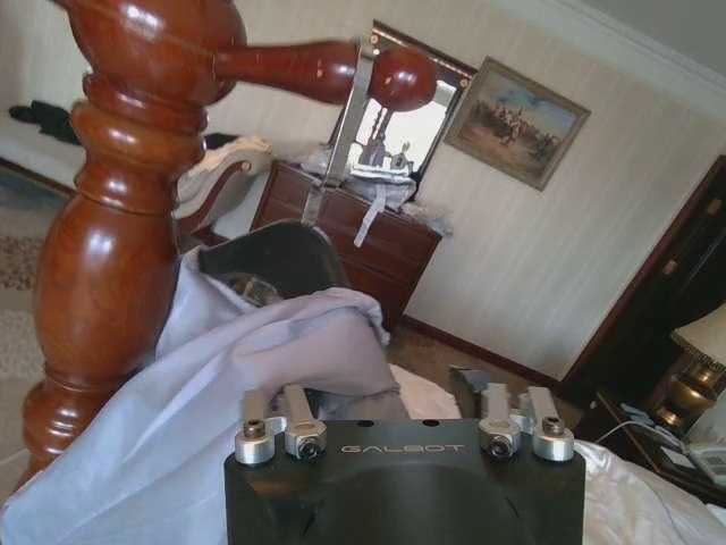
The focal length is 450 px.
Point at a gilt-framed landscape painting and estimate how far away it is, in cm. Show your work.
Position in the image: (513, 124)
Edge pixels: (465, 98), (565, 151)
Span in the image = √((565 − 465)² + (151 − 98)²) = 113 px
Real span ≈ 81.1 cm
Depth = focal length × real span ÷ span in the image = 450 × 81.1 ÷ 113 = 323.0 cm
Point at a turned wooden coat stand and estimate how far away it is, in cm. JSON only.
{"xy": [165, 57], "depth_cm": 22.3}
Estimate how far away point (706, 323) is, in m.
2.201
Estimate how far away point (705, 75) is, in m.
2.953
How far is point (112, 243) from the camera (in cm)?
26.2
